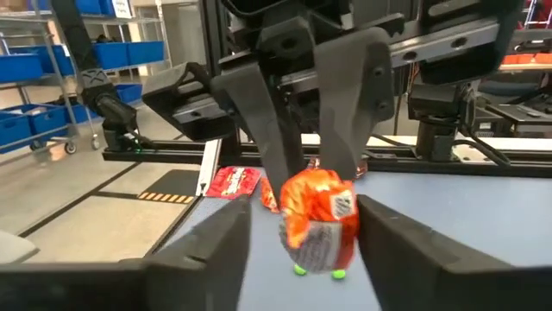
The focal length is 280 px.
Seen from the camera, the surface at <531, 242> lies at a depth of thirty centimetres.
Out of the surface at <91, 168> and the surface at <231, 213>, closest to the camera is the surface at <231, 213>.
The depth of the surface at <6, 81> is two hundred fifty-eight centimetres.
